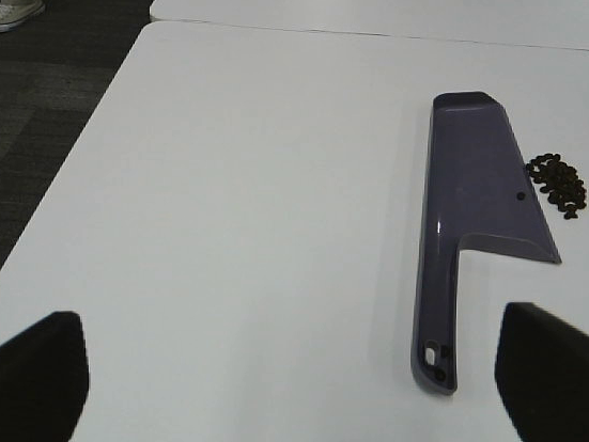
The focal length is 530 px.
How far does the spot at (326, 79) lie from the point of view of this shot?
62.0cm.
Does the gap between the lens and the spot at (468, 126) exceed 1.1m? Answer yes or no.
No.
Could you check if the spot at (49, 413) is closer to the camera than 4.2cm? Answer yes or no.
No.
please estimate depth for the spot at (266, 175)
51.8cm.
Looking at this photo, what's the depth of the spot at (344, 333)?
41.5cm.
